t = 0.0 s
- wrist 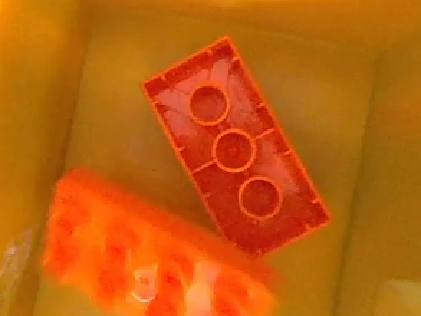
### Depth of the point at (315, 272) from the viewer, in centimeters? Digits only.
19.4

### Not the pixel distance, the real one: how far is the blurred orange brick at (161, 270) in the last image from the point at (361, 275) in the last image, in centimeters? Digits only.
5.9

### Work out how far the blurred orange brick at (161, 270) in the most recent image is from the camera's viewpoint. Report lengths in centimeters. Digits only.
15.0

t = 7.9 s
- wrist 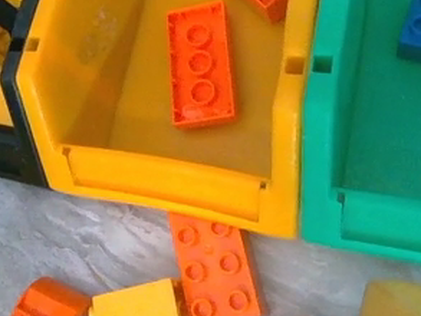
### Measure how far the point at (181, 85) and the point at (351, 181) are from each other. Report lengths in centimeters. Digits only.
9.4

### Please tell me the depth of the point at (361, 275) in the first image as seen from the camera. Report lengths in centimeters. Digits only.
17.0

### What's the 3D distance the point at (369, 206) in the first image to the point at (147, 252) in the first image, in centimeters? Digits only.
6.8

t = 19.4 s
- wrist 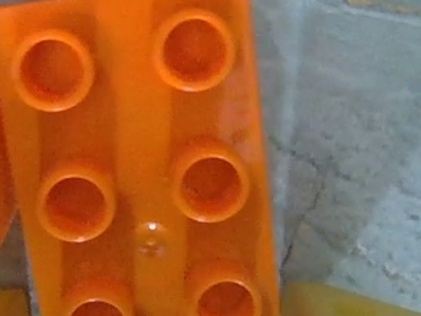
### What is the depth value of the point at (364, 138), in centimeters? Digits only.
9.3

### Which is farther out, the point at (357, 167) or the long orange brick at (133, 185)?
point at (357, 167)

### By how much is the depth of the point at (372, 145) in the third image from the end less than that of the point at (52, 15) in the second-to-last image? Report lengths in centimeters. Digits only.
5.8

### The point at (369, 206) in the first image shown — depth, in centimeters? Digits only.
17.2

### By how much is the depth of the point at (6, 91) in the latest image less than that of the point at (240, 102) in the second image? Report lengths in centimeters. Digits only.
22.1

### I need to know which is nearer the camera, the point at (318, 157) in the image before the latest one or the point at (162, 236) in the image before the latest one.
point at (318, 157) in the image before the latest one

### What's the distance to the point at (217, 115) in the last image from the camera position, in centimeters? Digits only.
6.8

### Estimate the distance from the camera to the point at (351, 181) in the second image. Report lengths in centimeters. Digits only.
25.9

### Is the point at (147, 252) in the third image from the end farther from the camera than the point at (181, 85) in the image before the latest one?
no

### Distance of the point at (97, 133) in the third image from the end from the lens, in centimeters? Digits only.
19.2

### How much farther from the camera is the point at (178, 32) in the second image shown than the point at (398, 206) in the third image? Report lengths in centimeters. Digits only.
19.5

